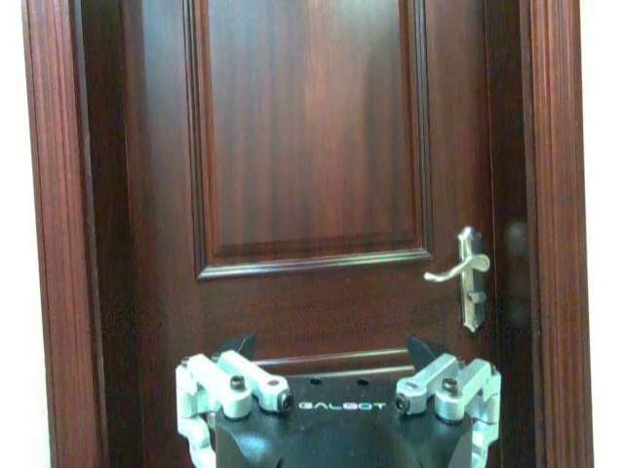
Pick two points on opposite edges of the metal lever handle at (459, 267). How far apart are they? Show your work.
True size: about 12.2 cm
Opposite edges: (424, 276), (490, 260)
Apparent size = sqrt((490 - 424)^2 + (276 - 260)^2) = 68 px
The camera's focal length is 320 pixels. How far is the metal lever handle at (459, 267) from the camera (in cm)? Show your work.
Distance from the camera = focal length * true size / apparent size = 320 * 12.2 / 68 = 57.4 cm
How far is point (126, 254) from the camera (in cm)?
60.8
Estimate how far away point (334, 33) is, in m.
0.636
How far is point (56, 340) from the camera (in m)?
0.533
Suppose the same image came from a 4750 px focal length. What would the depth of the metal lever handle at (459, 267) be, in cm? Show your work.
Distance from the camera = focal length * true size / apparent size = 4750 * 12.2 / 68 = 852.2 cm
